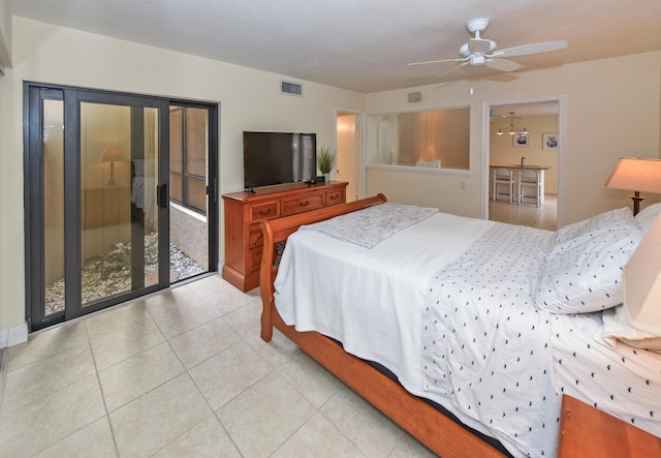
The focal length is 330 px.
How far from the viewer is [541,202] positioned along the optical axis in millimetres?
8430

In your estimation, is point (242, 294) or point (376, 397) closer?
point (376, 397)

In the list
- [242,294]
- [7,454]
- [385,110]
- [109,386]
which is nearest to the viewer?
[7,454]

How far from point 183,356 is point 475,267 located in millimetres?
2106

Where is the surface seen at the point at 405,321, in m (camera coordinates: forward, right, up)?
(1.60, 0.37, -0.45)

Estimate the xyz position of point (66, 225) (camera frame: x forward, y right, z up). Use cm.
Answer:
(276, -224, 3)

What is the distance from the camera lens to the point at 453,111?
505cm

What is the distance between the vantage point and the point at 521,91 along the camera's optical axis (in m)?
4.25

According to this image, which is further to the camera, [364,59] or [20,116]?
[364,59]

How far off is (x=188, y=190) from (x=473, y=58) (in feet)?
12.4

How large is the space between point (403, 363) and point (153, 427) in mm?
1401

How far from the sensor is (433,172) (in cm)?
534

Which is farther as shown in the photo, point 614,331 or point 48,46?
point 48,46

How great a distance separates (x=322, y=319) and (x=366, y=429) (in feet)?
2.07

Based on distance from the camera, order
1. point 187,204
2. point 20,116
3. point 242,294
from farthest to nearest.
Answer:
point 187,204, point 242,294, point 20,116

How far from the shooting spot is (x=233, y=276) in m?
3.64

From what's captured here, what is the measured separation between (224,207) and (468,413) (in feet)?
10.5

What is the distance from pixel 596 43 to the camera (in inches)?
124

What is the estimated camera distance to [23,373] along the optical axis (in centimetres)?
217

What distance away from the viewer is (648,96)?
347cm

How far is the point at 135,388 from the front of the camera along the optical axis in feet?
6.77

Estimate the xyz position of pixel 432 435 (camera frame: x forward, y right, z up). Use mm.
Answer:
(1526, 478, -970)

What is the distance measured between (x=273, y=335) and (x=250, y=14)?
2.48 m
